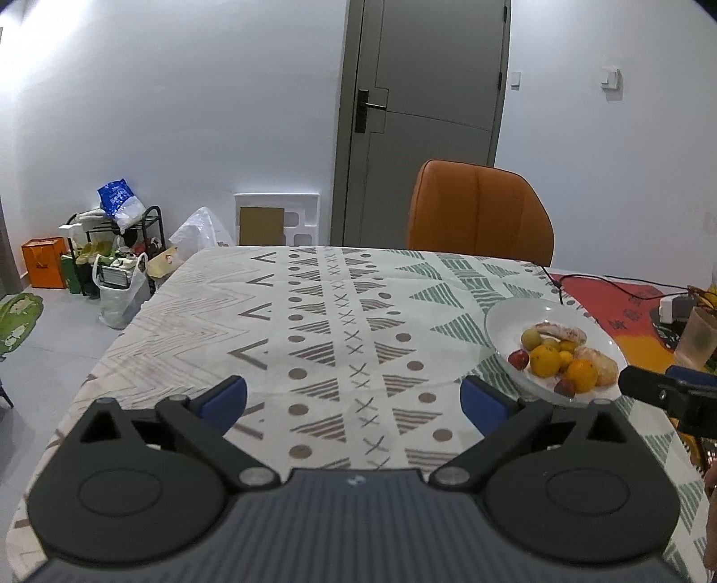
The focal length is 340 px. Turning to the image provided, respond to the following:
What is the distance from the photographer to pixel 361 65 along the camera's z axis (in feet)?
4.563

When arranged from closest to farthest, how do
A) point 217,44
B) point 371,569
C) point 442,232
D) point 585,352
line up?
point 371,569 < point 585,352 < point 442,232 < point 217,44

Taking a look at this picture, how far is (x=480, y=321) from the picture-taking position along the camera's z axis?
0.436 metres

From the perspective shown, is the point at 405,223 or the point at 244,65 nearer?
the point at 244,65

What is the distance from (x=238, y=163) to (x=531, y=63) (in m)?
1.626

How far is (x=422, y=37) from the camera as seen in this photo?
1.321m

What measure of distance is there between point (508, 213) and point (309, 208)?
44.72 inches

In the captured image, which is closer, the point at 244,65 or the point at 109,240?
the point at 244,65

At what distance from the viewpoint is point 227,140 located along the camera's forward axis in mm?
1522

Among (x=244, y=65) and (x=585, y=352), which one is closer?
(x=585, y=352)

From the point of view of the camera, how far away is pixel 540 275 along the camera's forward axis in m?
0.599

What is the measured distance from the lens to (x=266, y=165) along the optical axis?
5.321 feet

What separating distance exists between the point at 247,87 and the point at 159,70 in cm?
55.0

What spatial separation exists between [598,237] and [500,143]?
91.3 centimetres

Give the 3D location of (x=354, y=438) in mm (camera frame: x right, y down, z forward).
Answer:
(-1, 120, 271)

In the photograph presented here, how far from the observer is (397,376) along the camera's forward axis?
1.121 feet

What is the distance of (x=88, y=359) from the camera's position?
1224 mm

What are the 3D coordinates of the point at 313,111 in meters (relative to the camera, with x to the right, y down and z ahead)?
(-0.215, -0.957, 1.503)

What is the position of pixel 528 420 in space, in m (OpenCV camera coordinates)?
(0.047, 0.033, 0.077)

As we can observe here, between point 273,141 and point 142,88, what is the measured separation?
873 mm

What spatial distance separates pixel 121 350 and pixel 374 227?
1646 millimetres

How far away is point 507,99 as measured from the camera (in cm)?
146.8

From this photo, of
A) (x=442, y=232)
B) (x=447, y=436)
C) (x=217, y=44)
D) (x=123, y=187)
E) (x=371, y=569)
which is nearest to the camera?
(x=371, y=569)
